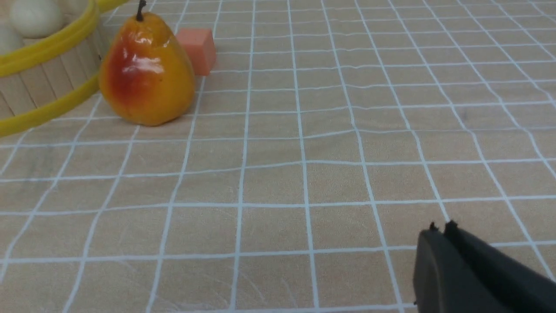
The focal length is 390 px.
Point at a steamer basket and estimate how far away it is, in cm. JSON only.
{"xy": [49, 71], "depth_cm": 35.2}
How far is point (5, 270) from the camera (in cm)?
24.8
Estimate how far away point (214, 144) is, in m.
0.337
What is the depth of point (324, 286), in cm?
23.8
